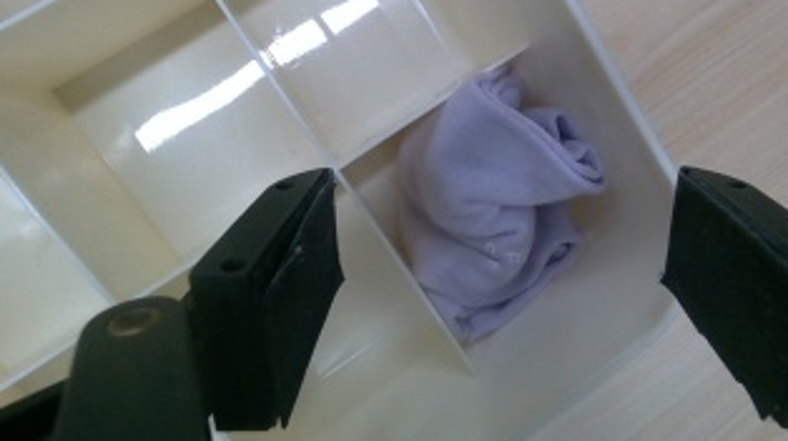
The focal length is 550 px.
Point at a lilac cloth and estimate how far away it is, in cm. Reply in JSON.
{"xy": [498, 204], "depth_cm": 13.9}
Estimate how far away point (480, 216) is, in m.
0.139
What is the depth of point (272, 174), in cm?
17.0
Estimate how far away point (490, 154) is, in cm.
13.1
